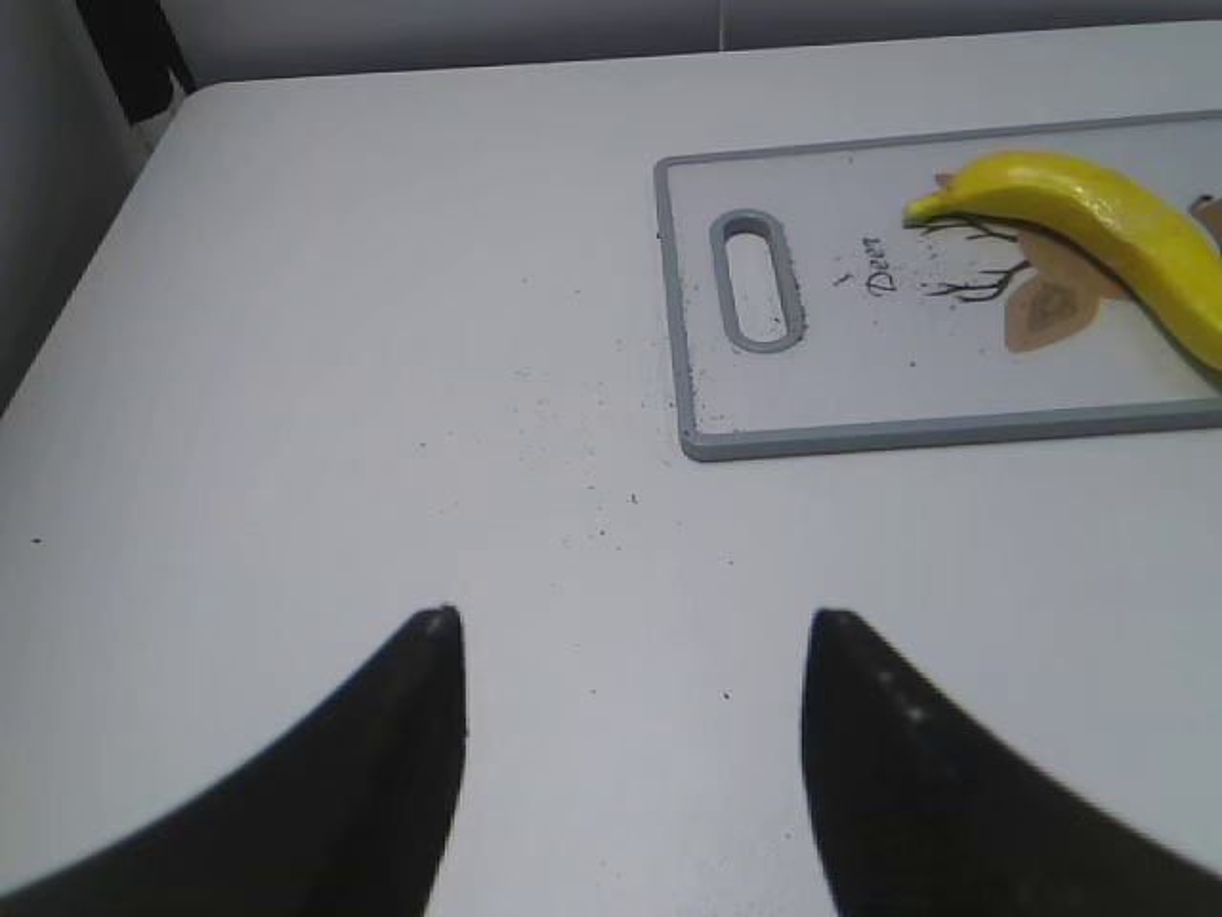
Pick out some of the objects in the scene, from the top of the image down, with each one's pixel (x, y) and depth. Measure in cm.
yellow banana: [1152, 247]; 44.2 cm
gray cutting board: [883, 360]; 44.4 cm

